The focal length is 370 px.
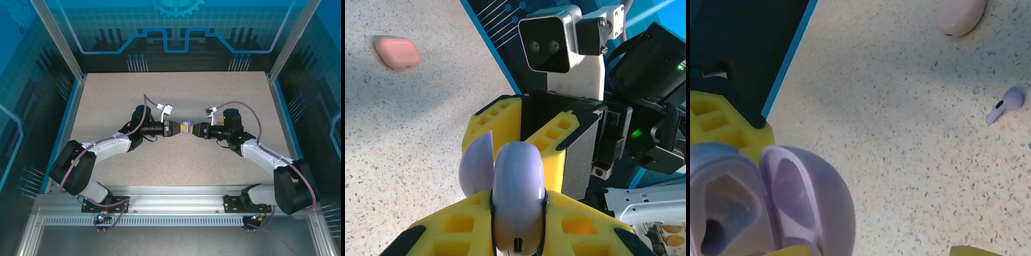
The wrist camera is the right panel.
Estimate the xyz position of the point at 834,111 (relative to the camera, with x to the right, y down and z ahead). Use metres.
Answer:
(-0.033, -0.021, 0.488)

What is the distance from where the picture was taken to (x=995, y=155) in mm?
265

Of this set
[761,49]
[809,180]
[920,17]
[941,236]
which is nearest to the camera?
[809,180]

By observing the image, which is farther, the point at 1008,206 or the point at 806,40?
the point at 806,40

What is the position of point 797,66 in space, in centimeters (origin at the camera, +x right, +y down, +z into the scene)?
(-10.9, -10.8, 65.3)

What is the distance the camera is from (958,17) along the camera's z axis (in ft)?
1.043

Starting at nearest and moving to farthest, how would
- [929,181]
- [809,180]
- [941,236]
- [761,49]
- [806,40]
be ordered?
[809,180] < [941,236] < [929,181] < [806,40] < [761,49]

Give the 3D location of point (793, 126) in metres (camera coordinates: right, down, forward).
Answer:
(-0.104, -0.003, 0.583)

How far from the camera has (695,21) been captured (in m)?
0.673

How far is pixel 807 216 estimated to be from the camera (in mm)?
92

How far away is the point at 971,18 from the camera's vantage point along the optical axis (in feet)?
1.029

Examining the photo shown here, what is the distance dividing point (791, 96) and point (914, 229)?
0.384 m

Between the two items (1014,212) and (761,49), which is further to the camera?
(761,49)

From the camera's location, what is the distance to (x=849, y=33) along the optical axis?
1.741 ft

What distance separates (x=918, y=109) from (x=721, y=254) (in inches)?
10.99

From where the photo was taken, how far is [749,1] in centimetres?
70.4

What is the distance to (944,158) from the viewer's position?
0.304 meters

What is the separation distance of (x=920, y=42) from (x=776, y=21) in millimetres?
437

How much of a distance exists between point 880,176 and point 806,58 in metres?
0.331

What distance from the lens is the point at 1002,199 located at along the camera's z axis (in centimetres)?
24.9

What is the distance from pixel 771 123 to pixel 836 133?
24.2cm

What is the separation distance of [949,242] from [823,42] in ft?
1.346

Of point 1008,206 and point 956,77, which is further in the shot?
point 956,77
